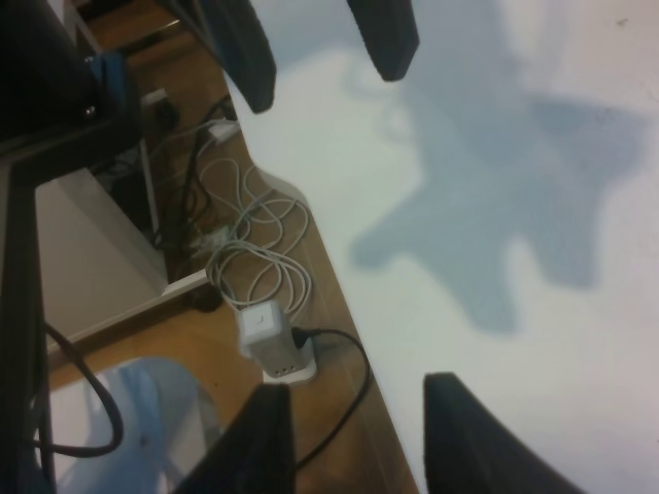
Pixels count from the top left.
**Question:** What distance is point (x=122, y=304) from the camera at? (Unit: mm) No need to be exact.
**Answer:** 1280 millimeters

**Question:** Tell me the distance from the viewpoint to point (x=312, y=292). (Unit: mm) No need to be exact.
**Answer:** 1269 millimeters

**Question:** Tell me how far into the scene point (x=626, y=28) sits, measured from the camera. (Unit: mm) No need to be exact.
**Answer:** 417 millimeters

**Question:** At what distance from the camera does point (x=181, y=228) appear? (Unit: mm) No need to be exact.
**Answer:** 1527 millimeters

**Question:** How far off is point (x=626, y=28) from point (x=561, y=237)? (Unit: mm) No need to be exact.
**Answer:** 184 millimeters

**Question:** i need the depth for point (x=389, y=470)
(Unit: mm) No need to be exact.
**Answer:** 980 millimeters

**Question:** Give me the range from the camera to point (x=561, y=237). (Unit: mm) No need to be exact.
**Answer:** 327 millimeters

